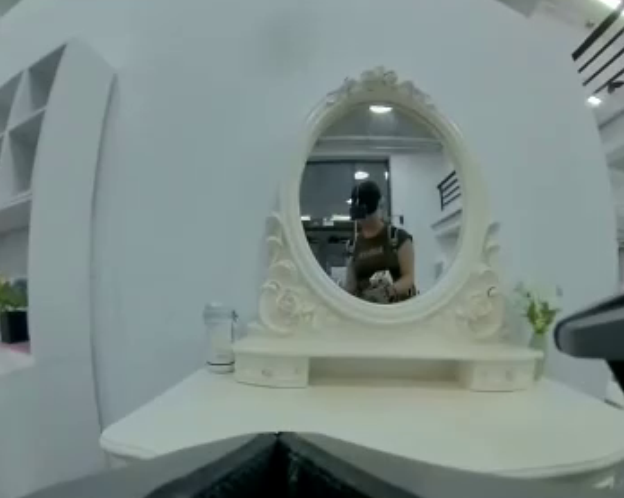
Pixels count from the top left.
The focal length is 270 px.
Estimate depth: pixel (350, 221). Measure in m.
About 0.743 meters from the camera.
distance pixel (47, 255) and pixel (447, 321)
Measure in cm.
About 117.5 centimeters apart.
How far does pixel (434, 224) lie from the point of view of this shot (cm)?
72.7 centimeters or so.
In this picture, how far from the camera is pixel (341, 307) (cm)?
I'd estimate 67.0 centimeters.
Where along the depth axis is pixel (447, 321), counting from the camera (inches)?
Depth: 26.0 inches.
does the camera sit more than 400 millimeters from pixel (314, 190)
yes
